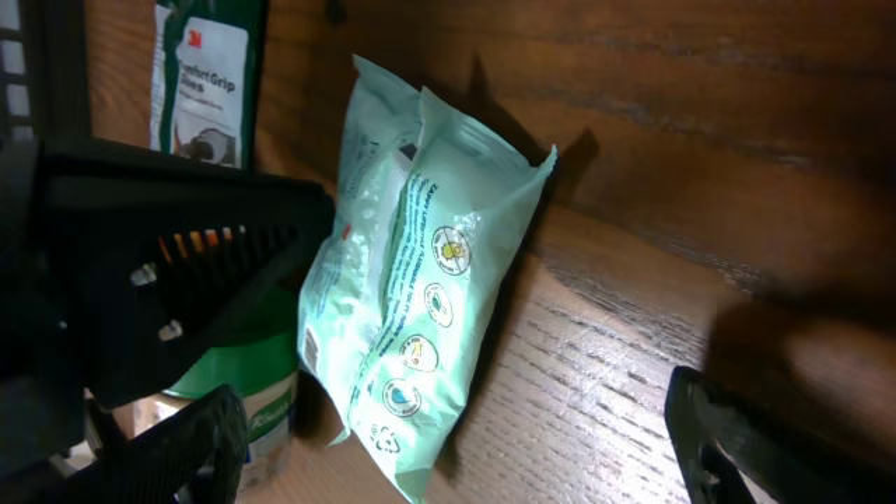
[request] How much more must the gripper move forward for its fingers to be level with the green lid, in inches? No need to be exact.
[reply] 3 inches
[request] Tell me if the green lid is further right than the fingers. Answer yes or no.
[reply] no
[request] After going 0.8 inches forward, am I still short of the pale green packet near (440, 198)? Answer yes or no.
[reply] yes
[request] For the tool to point directly at the pale green packet, does it move up or down in the camera picture?
[reply] up
